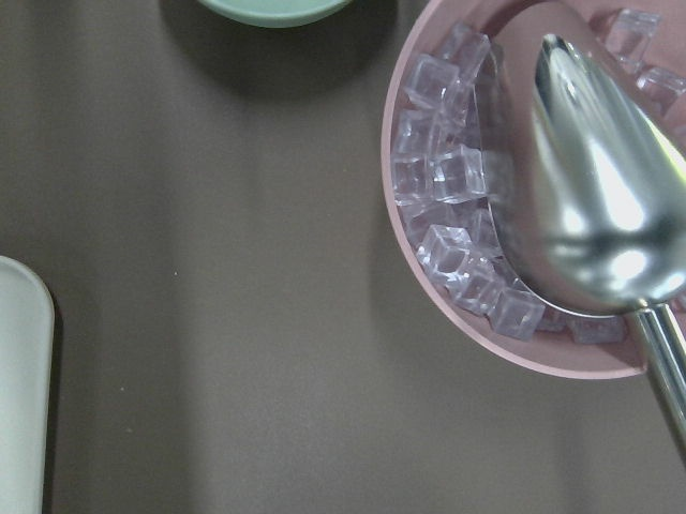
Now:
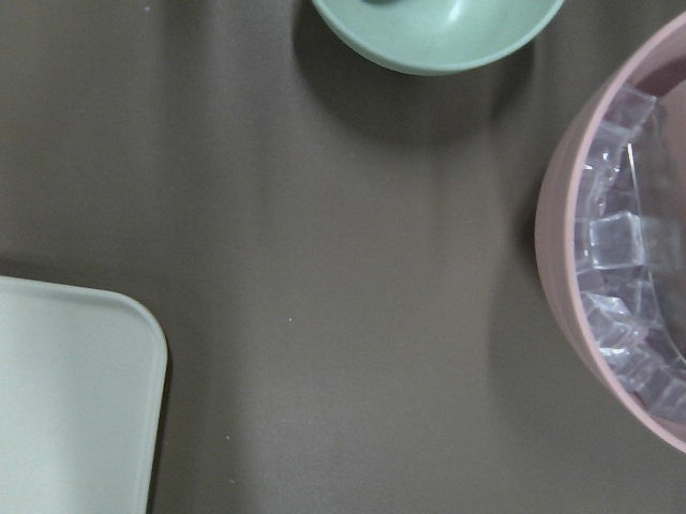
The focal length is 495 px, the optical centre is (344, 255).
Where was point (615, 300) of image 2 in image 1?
[461, 230]
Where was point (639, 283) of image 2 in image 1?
[480, 213]
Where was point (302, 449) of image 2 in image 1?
[197, 396]
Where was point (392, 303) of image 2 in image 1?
[275, 252]
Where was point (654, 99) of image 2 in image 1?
[486, 37]
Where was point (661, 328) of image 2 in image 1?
[502, 254]
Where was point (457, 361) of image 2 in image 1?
[341, 304]
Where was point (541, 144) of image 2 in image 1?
hidden
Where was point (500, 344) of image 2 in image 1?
[381, 285]
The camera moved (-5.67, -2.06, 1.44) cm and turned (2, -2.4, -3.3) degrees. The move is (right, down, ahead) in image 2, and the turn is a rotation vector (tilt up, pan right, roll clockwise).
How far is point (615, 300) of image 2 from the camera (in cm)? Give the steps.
Match in image 1: (461, 230)
Lens distortion: small
Without the rotation = (461, 230) rotated by (-2, 2.4, 3.3) degrees = (484, 255)
Shift in x = 484 - 615 = -131 px
Pixels from centre = 484 - 344 = 140 px
Depth = (focal length * move right - pixels from centre * move ahead) / shift = (495 * (-5.67) - 140 * 1.44) / (-131) = (-2806.65 - 201.6) / (-131) = -3008.25 / (-131) = 23.0 cm
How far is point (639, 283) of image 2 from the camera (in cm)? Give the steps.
Match in image 1: (480, 213)
Lens distortion: small
Without the rotation = (480, 213) rotated by (-2, 2.4, 3.3) degrees = (504, 239)
Shift in x = 504 - 639 = -135 px
Pixels from centre = 504 - 344 = 160 px
Depth = (focal length * move right - pixels from centre * move ahead) / shift = (495 * (-5.67) - 160 * 1.44) / (-135) = (-2806.65 - 230.4) / (-135) = -3037.05 / (-135) = 22.5 cm
